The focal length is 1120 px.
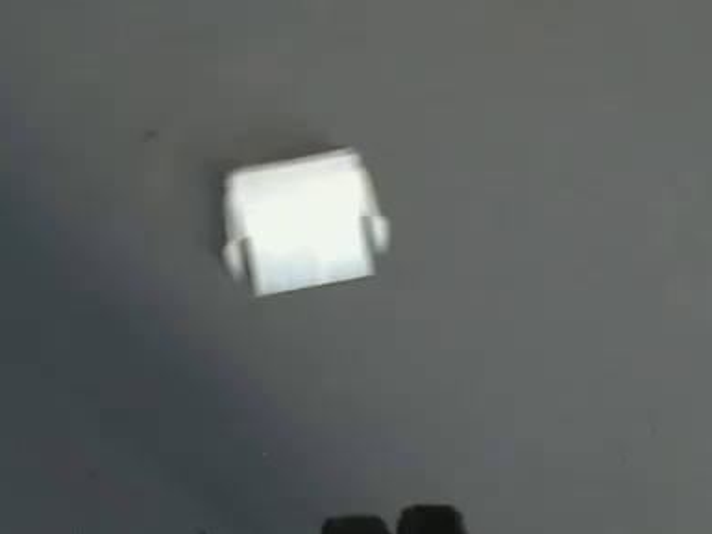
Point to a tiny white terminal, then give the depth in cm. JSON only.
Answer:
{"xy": [302, 222], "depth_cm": 21.2}

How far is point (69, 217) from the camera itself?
217 millimetres

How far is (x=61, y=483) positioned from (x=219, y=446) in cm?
3.2

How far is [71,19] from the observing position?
209mm

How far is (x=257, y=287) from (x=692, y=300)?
93 millimetres

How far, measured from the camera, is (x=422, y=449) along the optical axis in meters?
0.236

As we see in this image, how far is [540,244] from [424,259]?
2.4cm

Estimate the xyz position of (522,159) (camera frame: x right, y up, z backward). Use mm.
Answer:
(33, 22, -227)

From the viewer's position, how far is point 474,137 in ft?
0.738

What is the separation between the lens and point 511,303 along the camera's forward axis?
23.3cm

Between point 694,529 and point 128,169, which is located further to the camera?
point 694,529

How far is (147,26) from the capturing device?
0.212 meters

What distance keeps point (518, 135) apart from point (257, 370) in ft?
0.232

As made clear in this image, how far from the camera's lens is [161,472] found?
9.02 inches

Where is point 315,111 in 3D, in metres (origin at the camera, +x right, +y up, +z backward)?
(-0.008, 0.030, -0.219)

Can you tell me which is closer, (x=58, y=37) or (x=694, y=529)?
(x=58, y=37)

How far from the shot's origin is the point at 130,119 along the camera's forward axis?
8.44 inches
